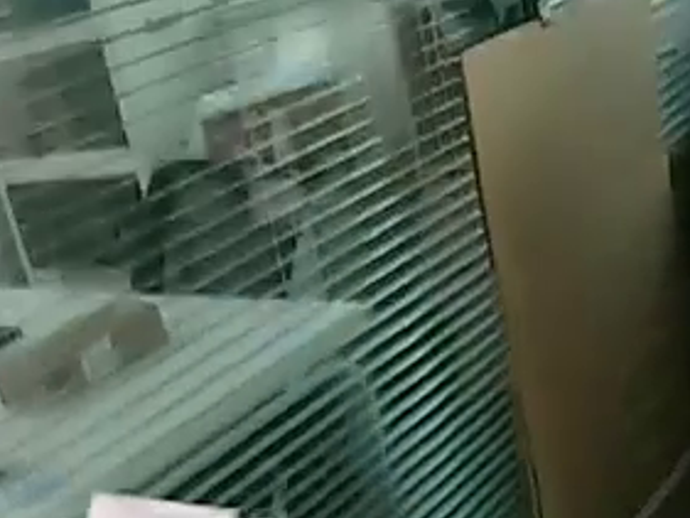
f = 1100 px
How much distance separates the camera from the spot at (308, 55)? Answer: ~1.05 metres.
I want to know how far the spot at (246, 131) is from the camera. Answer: ~1.00 metres.
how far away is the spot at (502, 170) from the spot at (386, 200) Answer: ~0.17 metres.
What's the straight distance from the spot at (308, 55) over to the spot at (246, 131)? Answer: ~0.10 metres.
